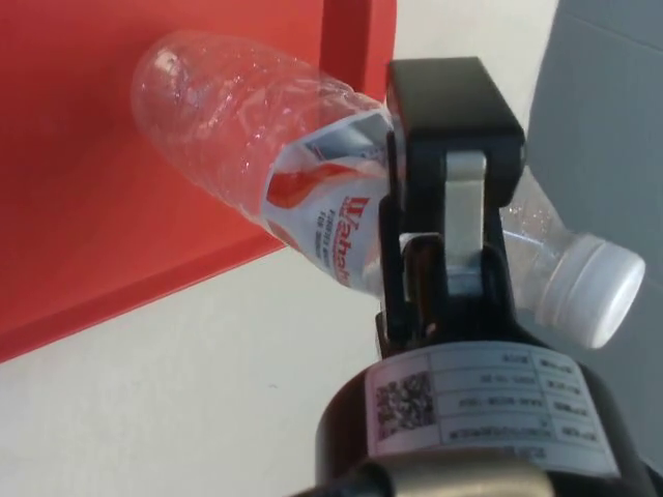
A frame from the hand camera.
[request] Point 542,32 vs point 13,440, which is nearer the lens? Reply in plain English.
[reply] Of point 542,32 and point 13,440, the camera is closer to point 13,440.
[request] How much distance separates the camera from point 230,67? Reply in plain English.
[reply] Point 230,67 appears at a camera distance of 26.6cm.
[request] please estimate depth for point 628,67
Reply in plain English.
[reply] The camera's distance to point 628,67 comes out to 112.4cm.
[request] depth of point 510,82
Reply in plain English.
[reply] The photo places point 510,82 at a depth of 53.9cm.
[request] Looking at this photo, what's the depth of point 193,123? Reply in plain English.
[reply] The photo places point 193,123 at a depth of 27.2cm.
[request] Point 594,61 and point 13,440: distance? Reply in plain English.
[reply] The direct distance between point 594,61 and point 13,440 works out to 112.2cm.
[request] Checking: how far is point 594,61 from my camera right now? Reply in plain English.
[reply] Seen from the camera, point 594,61 lies at a depth of 116.1cm.
